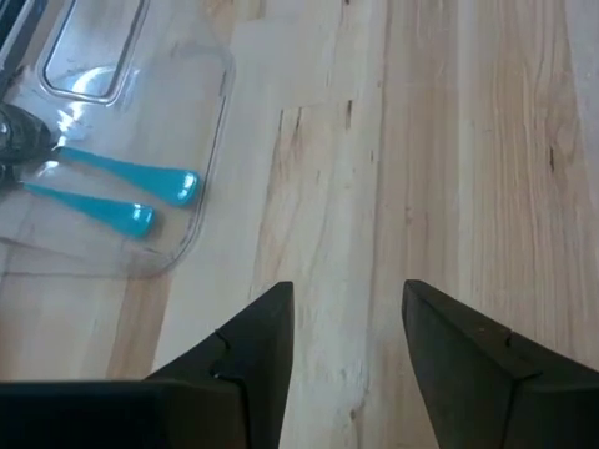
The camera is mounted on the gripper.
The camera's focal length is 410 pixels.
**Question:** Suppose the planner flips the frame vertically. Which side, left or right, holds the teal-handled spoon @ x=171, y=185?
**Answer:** Left

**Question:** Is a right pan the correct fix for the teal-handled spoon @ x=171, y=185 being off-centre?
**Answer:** No

